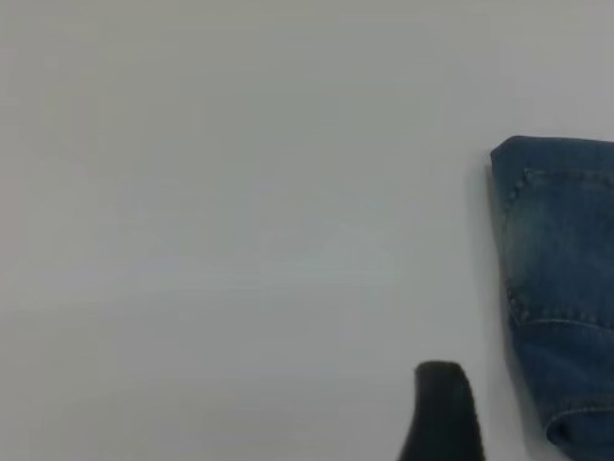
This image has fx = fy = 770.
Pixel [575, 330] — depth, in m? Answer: ~0.46 metres
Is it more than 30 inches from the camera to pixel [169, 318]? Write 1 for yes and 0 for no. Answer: 0
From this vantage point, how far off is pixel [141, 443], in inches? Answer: ~17 inches
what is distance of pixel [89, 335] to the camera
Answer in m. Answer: ~0.48 metres
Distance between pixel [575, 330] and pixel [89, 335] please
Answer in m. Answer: ~0.30 metres
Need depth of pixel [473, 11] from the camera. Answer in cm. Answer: ~70 centimetres
